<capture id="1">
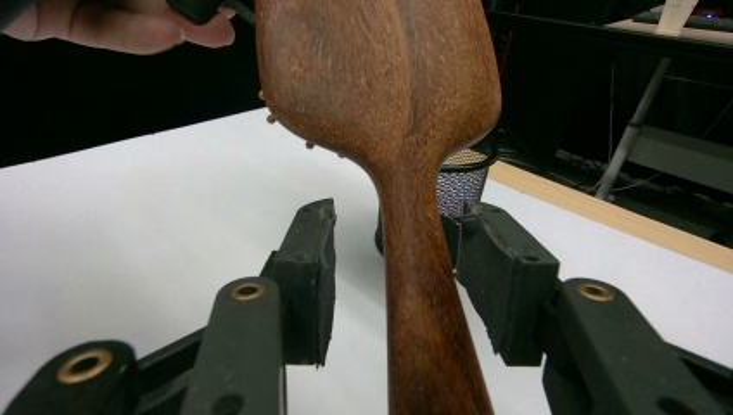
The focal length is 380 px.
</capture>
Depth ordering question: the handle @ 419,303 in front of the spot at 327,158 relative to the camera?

yep

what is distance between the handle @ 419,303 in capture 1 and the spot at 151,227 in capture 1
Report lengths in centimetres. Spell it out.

thirty-one centimetres

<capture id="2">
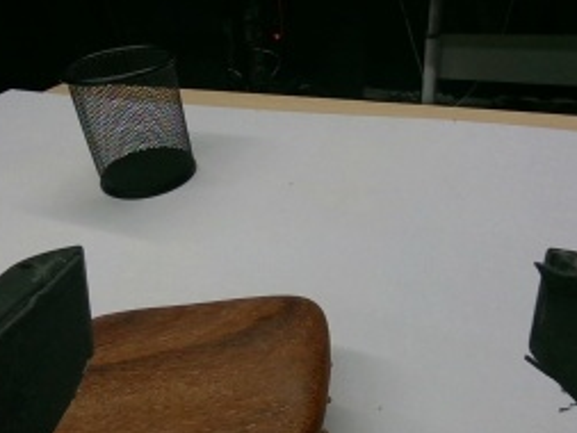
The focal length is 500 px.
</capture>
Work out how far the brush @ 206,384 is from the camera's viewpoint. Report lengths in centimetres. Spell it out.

seventeen centimetres

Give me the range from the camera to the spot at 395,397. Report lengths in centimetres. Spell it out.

twenty-two centimetres

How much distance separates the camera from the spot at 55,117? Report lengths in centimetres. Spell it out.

fifty-seven centimetres

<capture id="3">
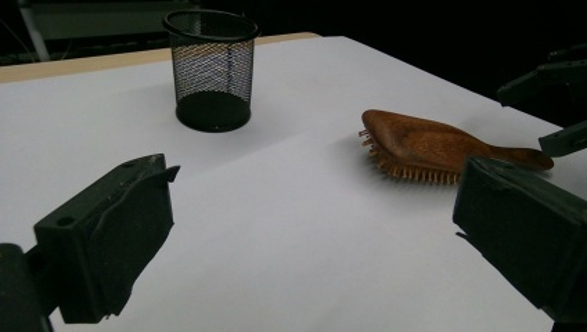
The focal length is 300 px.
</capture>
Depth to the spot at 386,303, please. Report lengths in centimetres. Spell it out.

twenty centimetres

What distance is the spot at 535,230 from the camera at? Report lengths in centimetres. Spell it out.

seven centimetres

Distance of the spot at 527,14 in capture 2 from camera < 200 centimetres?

yep

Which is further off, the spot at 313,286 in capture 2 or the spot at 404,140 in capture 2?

the spot at 404,140 in capture 2

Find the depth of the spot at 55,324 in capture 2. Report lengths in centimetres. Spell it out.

seven centimetres

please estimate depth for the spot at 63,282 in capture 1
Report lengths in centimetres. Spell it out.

twenty-seven centimetres

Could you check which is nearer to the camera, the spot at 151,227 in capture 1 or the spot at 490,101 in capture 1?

the spot at 490,101 in capture 1

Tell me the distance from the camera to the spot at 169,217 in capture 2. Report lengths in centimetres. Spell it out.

thirty-six centimetres

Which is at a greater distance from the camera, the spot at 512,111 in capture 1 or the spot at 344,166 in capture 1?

the spot at 512,111 in capture 1

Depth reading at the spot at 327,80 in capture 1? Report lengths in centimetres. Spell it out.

eleven centimetres

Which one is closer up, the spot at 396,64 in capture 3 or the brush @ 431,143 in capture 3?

the brush @ 431,143 in capture 3

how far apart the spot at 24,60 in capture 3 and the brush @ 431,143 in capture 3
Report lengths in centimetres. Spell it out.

one hundred ninety-four centimetres

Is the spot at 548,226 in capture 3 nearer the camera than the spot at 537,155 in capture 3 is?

yep

